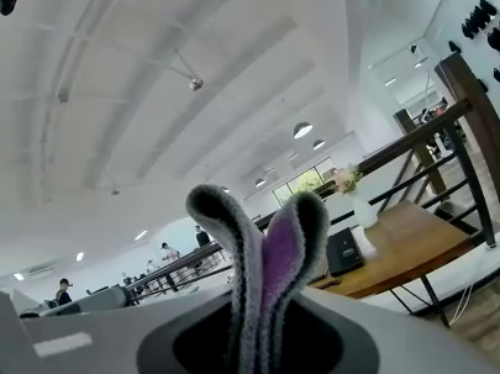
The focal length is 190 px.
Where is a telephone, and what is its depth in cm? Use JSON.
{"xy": [343, 251], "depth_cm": 82.9}
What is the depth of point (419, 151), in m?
2.165
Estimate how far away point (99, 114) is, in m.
2.897
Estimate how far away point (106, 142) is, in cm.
362.3
